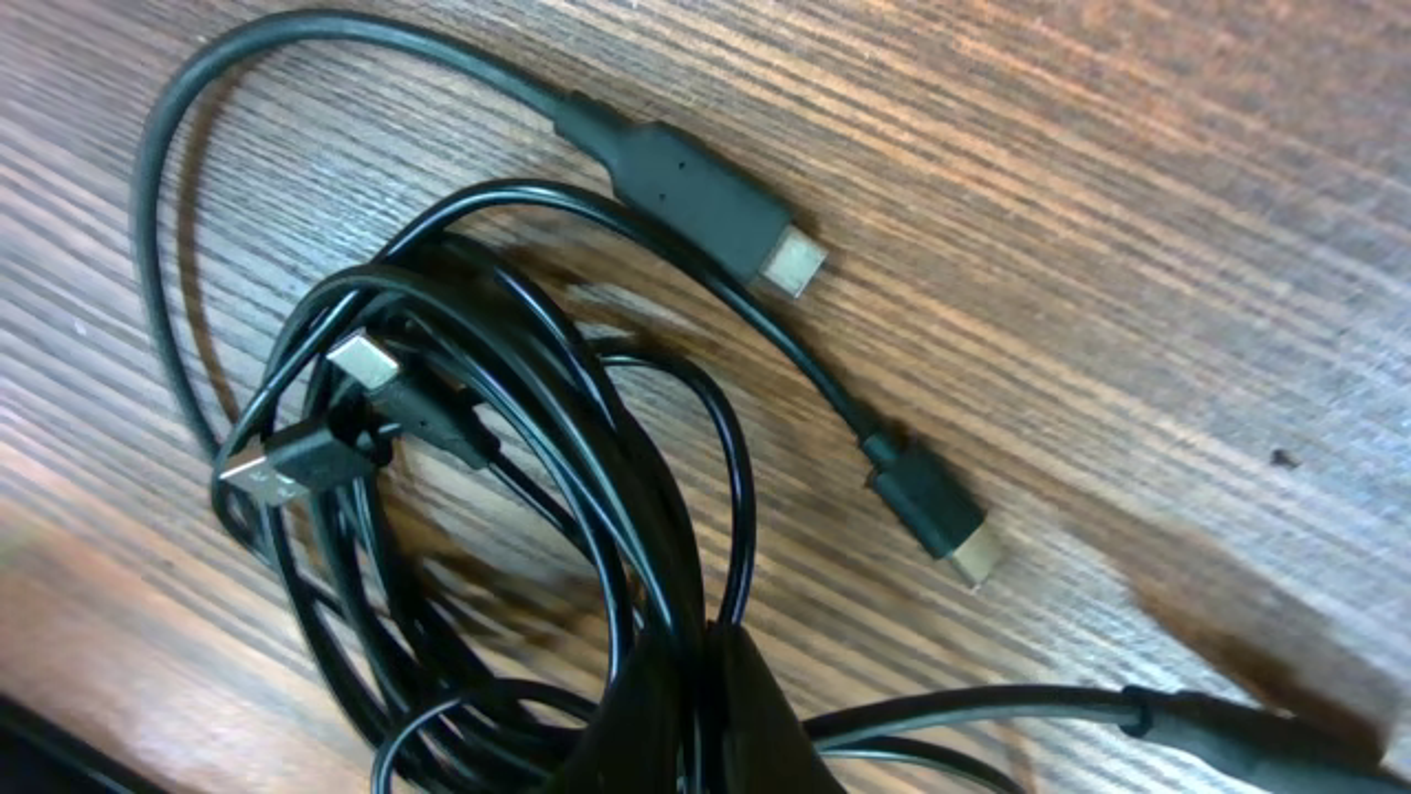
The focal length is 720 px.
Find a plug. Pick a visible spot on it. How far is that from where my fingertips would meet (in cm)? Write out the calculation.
Where the fingertips would meet: at (696, 658), depth: about 9.5 cm
Plug: at (677, 184), depth: about 9.7 cm
Ahead = object depth - fingertip depth = 9.7 - 9.5 = 0.2 cm
Right of the fingertips: about -0.3 cm
Down from the fingertips: about -6.3 cm
Straight-line distance = sqrt(ahead^2 + right^2 + down^2) = sqrt(0.2^2 + (-0.3)^2 + (-6.3)^2) = 6.3 cm
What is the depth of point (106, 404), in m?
0.166
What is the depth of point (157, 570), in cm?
19.0
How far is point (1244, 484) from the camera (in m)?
0.096
